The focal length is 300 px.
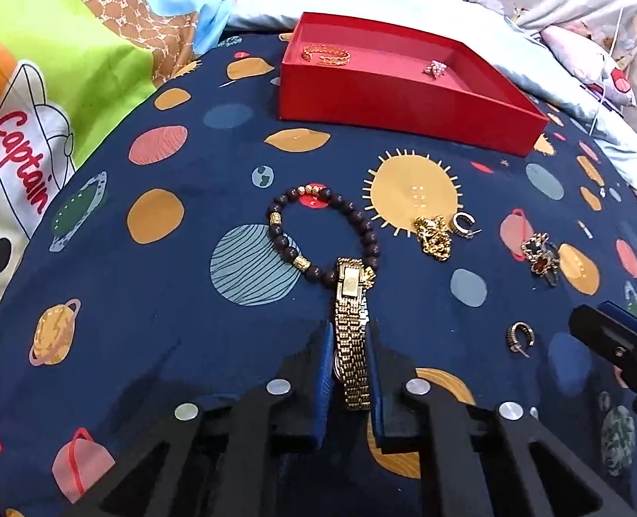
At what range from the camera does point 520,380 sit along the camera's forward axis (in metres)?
0.125

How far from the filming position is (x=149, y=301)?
0.433 ft

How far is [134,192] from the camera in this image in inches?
6.61

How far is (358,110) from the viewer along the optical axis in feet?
0.696

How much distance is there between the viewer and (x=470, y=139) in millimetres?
229

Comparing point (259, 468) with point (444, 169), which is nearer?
point (259, 468)

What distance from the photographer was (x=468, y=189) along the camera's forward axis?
0.640 feet

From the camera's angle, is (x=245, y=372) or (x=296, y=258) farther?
(x=296, y=258)

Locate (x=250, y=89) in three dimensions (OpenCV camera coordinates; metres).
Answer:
(-0.068, -0.158, 0.251)

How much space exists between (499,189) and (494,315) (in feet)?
0.362

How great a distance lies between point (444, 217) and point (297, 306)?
11.2 centimetres

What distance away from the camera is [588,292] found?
0.160 meters

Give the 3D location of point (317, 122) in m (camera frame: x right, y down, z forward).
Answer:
(-0.003, -0.108, 0.224)

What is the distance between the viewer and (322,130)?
21.8 centimetres

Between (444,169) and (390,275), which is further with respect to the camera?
(444,169)

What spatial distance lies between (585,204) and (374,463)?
1.026 ft

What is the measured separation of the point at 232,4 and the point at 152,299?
1.598 feet

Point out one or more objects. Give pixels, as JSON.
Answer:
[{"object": "gold watch band", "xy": [351, 324]}]
